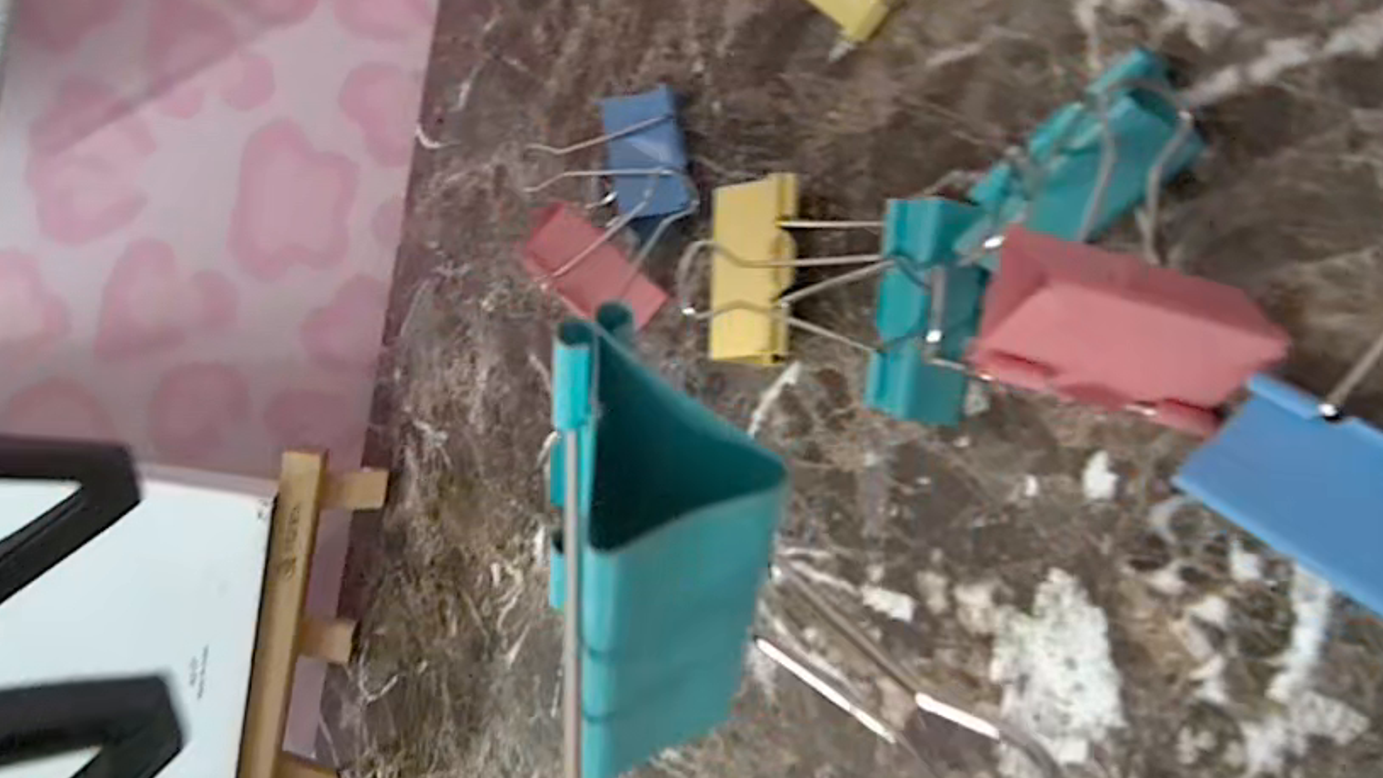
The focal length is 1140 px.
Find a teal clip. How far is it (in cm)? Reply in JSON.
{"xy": [668, 564], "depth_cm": 12.0}
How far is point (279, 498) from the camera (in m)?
0.58
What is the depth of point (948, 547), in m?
0.28
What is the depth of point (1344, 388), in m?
0.20
